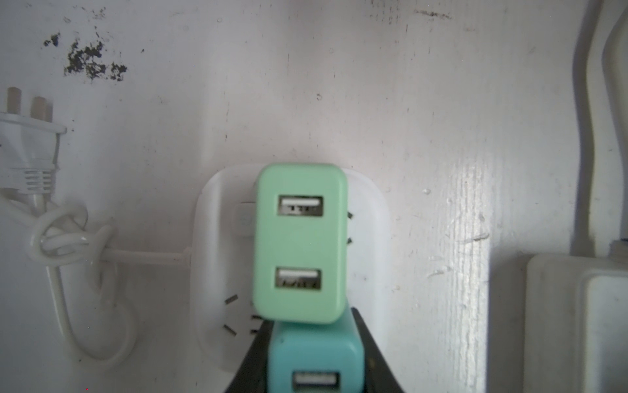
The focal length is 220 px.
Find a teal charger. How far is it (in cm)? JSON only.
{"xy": [316, 364], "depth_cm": 6.2}
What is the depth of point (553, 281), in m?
0.105
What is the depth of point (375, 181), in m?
0.134
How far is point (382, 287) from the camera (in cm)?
13.1
